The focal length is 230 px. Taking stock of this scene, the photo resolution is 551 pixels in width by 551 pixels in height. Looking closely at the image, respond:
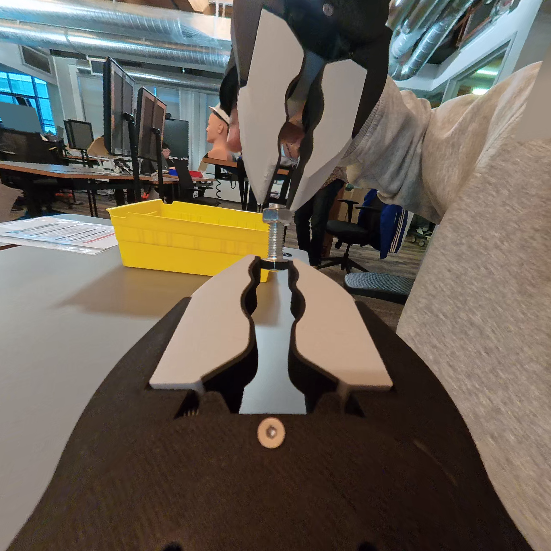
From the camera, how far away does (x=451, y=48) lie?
3229 millimetres

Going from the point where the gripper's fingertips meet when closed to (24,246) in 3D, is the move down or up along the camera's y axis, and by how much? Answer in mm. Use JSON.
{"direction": "up", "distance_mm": 47}

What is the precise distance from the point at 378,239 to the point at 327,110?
242.9 cm

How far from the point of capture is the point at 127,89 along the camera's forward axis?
0.975m

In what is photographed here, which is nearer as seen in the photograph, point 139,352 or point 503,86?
point 139,352

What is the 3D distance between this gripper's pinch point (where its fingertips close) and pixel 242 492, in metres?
0.113

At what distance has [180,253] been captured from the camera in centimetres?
41.1

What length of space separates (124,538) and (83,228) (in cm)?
75.6

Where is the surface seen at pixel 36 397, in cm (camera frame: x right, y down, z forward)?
(-19.3, 9.8, 18.7)

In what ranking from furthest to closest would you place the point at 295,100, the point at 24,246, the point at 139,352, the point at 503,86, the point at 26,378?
the point at 24,246 → the point at 503,86 → the point at 26,378 → the point at 295,100 → the point at 139,352

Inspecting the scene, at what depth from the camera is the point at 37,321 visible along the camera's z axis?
267mm

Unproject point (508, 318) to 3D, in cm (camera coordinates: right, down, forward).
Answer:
(18.9, 3.5, 18.7)

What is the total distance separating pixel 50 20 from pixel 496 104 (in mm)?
6628

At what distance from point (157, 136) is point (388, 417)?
1624mm

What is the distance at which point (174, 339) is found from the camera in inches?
3.02

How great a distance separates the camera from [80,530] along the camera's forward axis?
0.125 ft

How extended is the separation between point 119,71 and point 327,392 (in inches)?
51.79

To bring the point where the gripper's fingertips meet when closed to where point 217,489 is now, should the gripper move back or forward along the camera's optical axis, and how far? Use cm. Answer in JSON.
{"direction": "back", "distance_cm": 10.2}

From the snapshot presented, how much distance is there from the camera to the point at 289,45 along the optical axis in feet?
0.401

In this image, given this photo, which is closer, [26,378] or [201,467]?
[201,467]

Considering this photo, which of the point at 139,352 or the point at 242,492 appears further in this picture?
the point at 139,352

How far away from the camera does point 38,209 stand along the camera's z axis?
193.0 cm

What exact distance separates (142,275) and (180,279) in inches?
2.56

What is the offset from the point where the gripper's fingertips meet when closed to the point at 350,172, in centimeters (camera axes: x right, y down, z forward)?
(10.5, -13.3, 17.5)

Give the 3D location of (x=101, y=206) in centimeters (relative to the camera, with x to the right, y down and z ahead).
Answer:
(-310.4, -122.9, 411.6)

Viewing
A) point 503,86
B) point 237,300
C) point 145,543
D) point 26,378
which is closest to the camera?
point 145,543

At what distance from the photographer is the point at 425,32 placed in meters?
2.717
